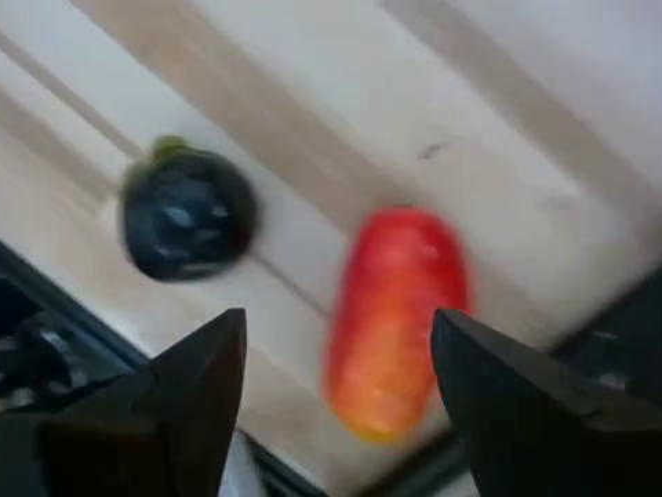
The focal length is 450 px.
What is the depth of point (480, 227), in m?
0.222
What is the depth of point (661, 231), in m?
0.209
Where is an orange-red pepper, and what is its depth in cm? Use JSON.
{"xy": [395, 338], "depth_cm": 19.3}
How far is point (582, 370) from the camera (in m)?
0.218
